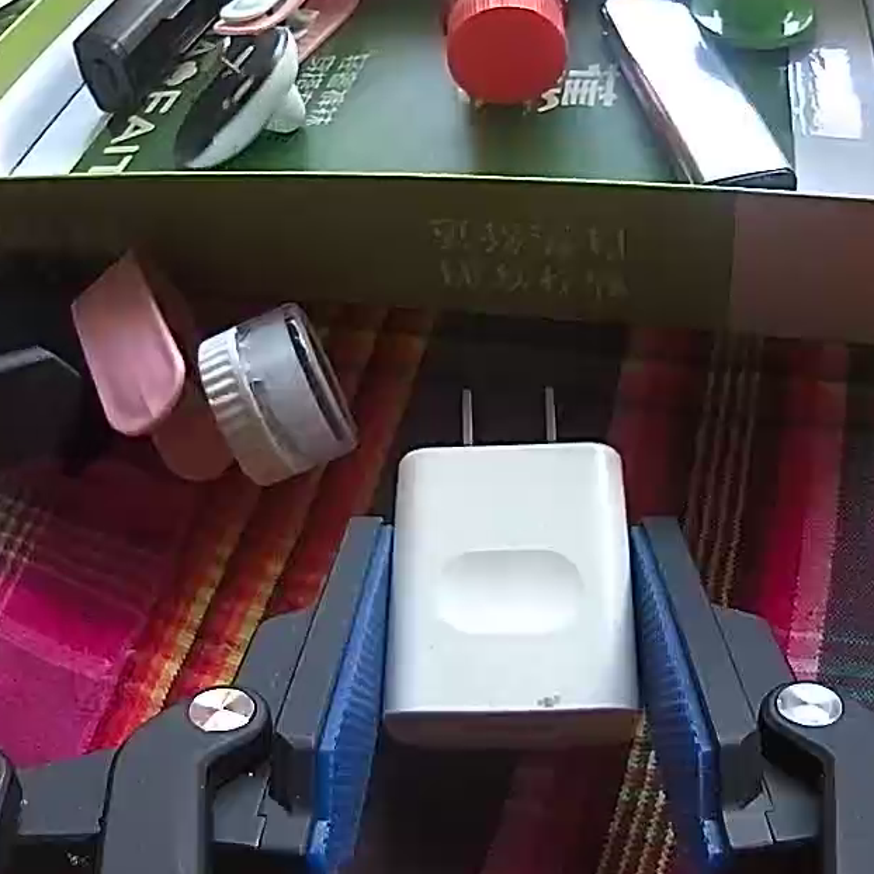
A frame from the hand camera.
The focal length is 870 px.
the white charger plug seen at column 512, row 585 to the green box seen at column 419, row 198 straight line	6.4 cm
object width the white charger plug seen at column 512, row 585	3.1 cm
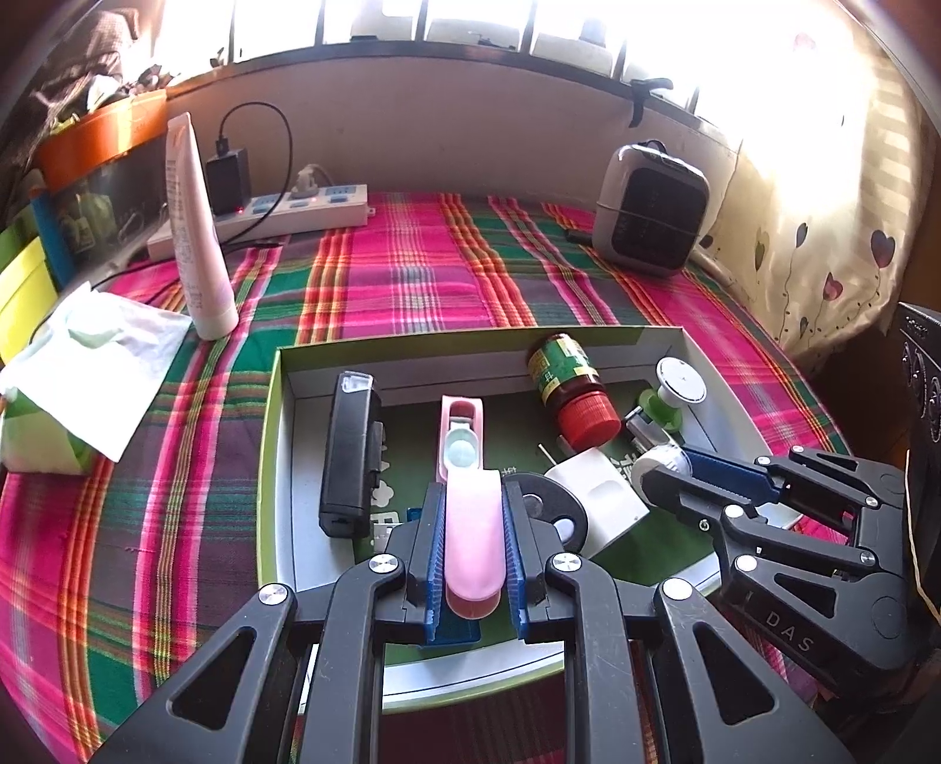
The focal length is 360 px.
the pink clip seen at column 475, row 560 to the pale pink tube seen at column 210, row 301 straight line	20.7 cm
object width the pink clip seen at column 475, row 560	1.7 cm
